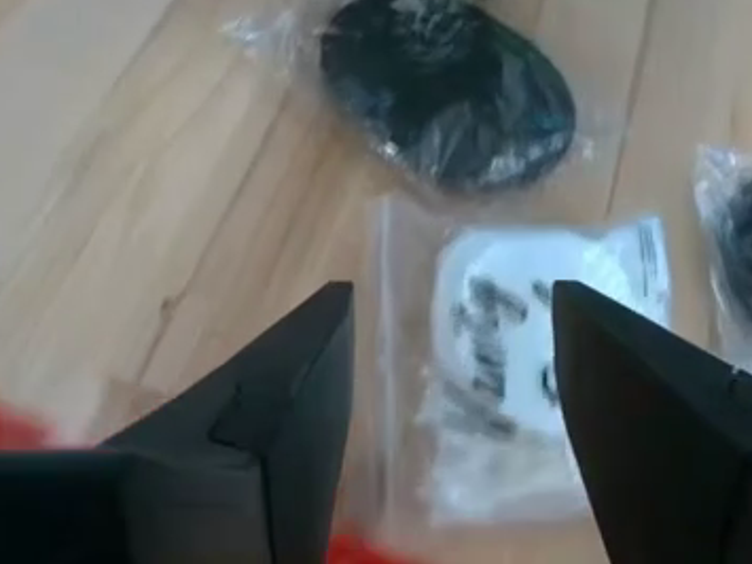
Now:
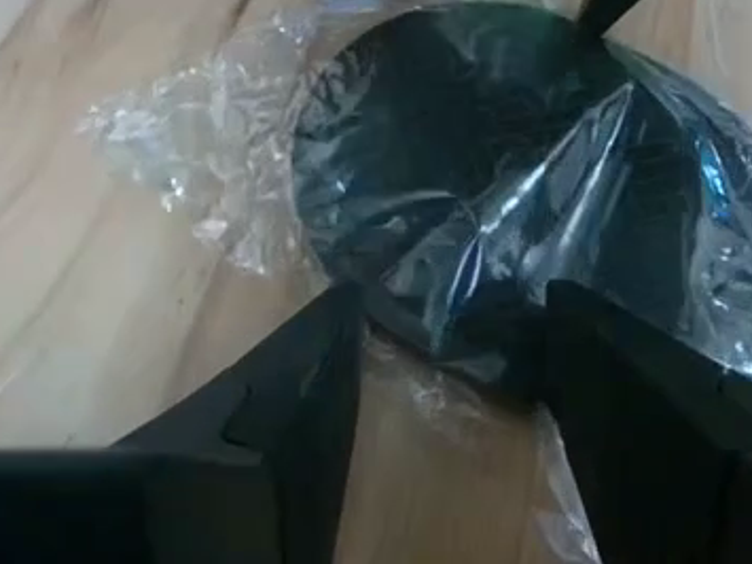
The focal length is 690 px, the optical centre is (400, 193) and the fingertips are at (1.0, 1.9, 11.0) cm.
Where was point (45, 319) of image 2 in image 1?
[200, 114]
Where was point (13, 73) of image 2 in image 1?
[184, 7]
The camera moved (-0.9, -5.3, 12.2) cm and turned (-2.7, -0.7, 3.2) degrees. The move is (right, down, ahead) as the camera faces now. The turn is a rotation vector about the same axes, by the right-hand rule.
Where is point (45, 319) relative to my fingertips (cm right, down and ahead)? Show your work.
Match in image 1: (200, 114)
Lens distortion: small
Corrected for the turn = (200, 114) rotated by (2.7, 0.7, -3.2) degrees = (203, 92)
Shift in y = 92 − 319 = -227 px
Pixels from centre = 92 − 193 = -101 px
Depth = (focal length × move down − pixels from centre × move ahead) ÷ shift = (690 × (-5.3) − (-101) × 12.2) ÷ (-227) = (-3657 − (-1232.2)) ÷ (-227) = -2424.8 ÷ (-227) = 10.7 cm
Right of the camera = (x − centre x) × depth ÷ focal length = (45 − 400) × 10.7 ÷ 690 = -5.5 cm
Down from the camera = (y − centre y) × depth ÷ focal length = (319 − 193) × 10.7 ÷ 690 = 2.0 cm
From the fingertips = (right, down, depth) − fingertips = (-5.5, 2.0, 10.7) − (1.0, 1.9, 11.0) = (-6.5, 0.1, -0.3) cm
Between the fingers? no
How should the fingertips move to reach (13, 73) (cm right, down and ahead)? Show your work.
Match in image 1: (184, 7)
Lens distortion: small
Corrected for the turn = (184, 7) rotated by (2.7, 0.7, -3.2) degrees = (179, -15)
Shift in x = 179 − 13 = 166 px
Pixels from centre = 179 − 400 = -221 px
Depth = (focal length × move right − pixels from centre × move ahead) ÷ shift = (690 × (-0.9) − (-221) × 12.2) ÷ 166 = (-621 − (-2696.2)) ÷ 166 = 2075.2 ÷ 166 = 12.5 cm
Right of the camera = (x − centre x) × depth ÷ focal length = (13 − 400) × 12.5 ÷ 690 = -7.0 cm
Down from the camera = (y − centre y) × depth ÷ focal length = (73 − 193) × 12.5 ÷ 690 = -2.2 cm
From the fingertips = (right, down, depth) − fingertips = (-7.0, -2.2, 12.5) − (1.0, 1.9, 11.0) = (-8.0, -4.1, 1.5) cm
Between the fingers? no
